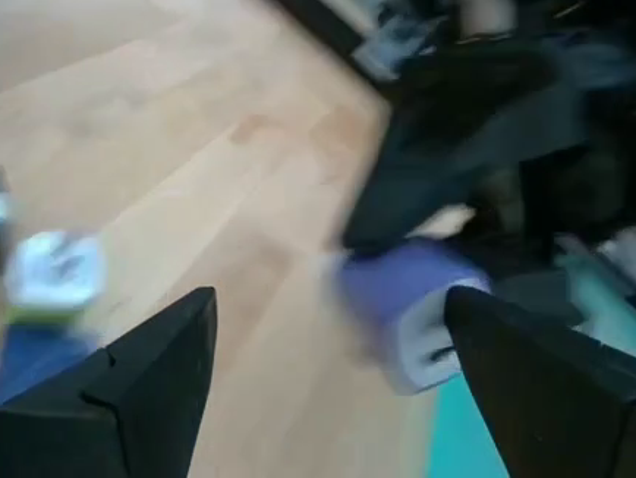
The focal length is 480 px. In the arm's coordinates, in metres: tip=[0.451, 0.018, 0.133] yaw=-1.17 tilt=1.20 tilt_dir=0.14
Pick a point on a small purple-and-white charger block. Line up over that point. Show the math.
Small purple-and-white charger block: pixel (396, 285)
Spot straight below the gripper: (128, 462)
Error right in the picture ~ 0.011 m
Error up in the picture ~ 0.004 m
Picture right, in the arm's axes = (cos(yaw), sin(yaw)) = (cos(-1.17), sin(-1.17)) = (0.390, -0.921)
Picture up, in the arm's axes = (-sin(yaw), cos(yaw)) = (0.921, 0.390)
Move = error right * picture right + error up * picture up = 0.011 * (0.390, -0.921) + 0.004 * (0.921, 0.390) = (0.008, -0.009) m
Goal = tip + move = (0.451, 0.018) + (0.008, -0.009) = (0.459, 0.009) m
Length of the move = sqrt(0.008**2 + (-0.009)**2) = 0.012 m
Already lined up (within 0.02 m)? 0.012 < 0.02, so yes
